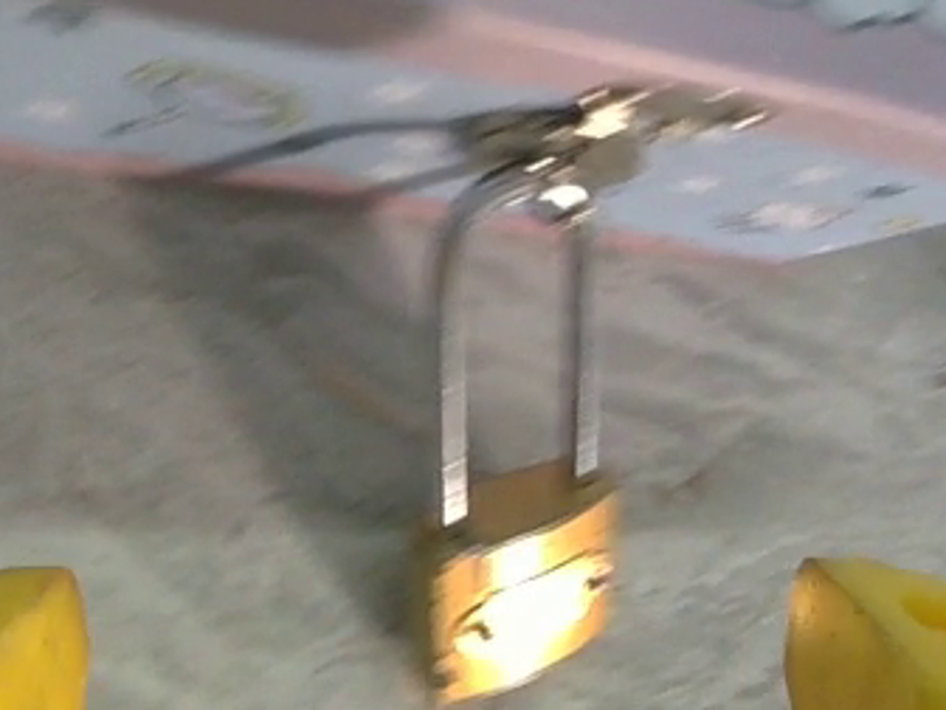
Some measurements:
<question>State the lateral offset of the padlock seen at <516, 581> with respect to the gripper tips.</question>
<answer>right: 1.1 cm</answer>
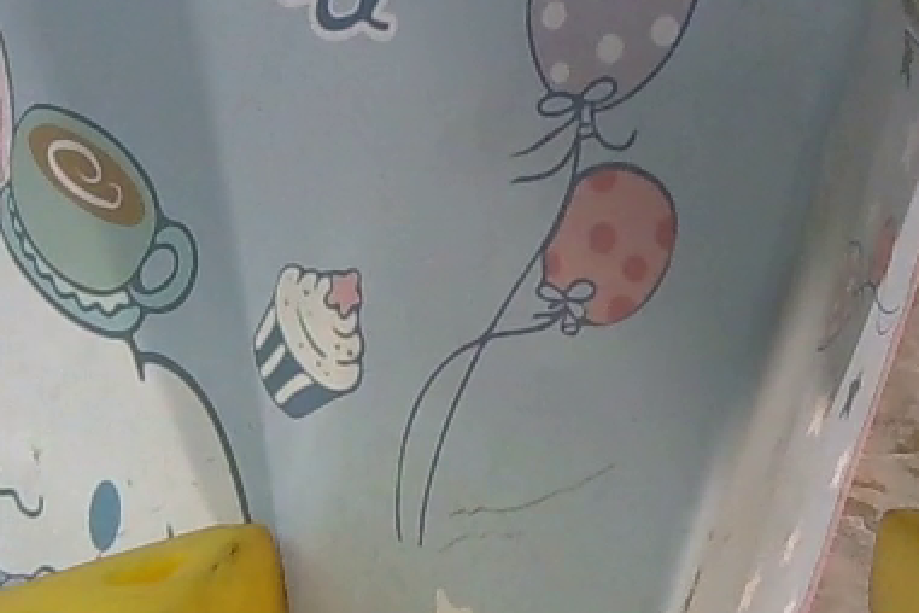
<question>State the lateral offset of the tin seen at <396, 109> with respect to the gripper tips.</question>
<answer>left: 1.7 cm</answer>
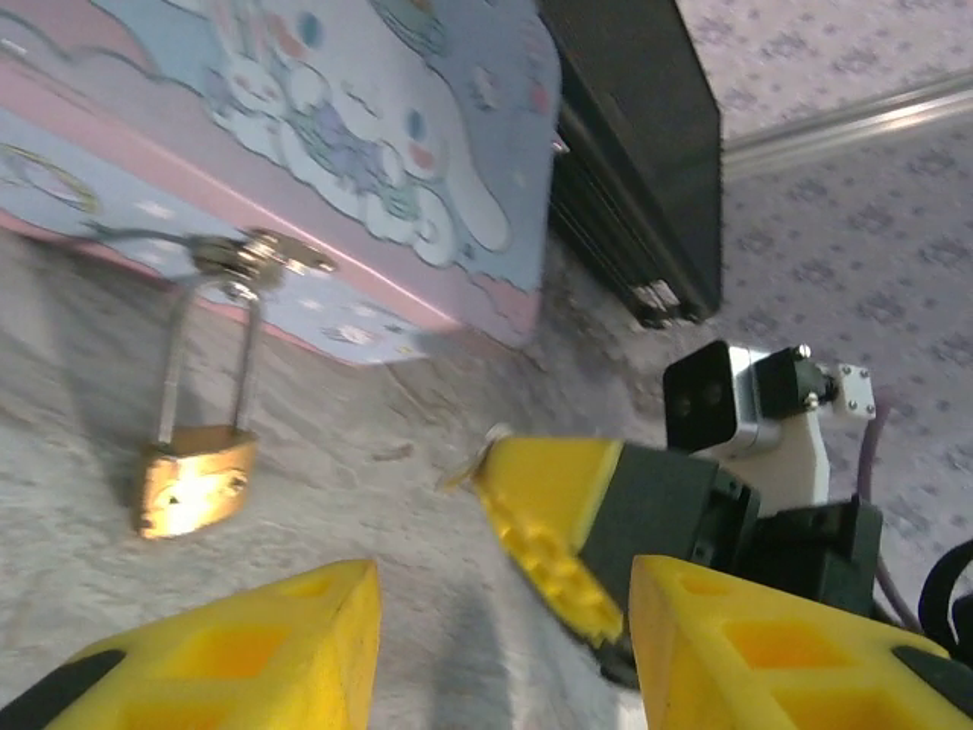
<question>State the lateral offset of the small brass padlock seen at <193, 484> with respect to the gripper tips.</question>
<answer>left: 8.1 cm</answer>
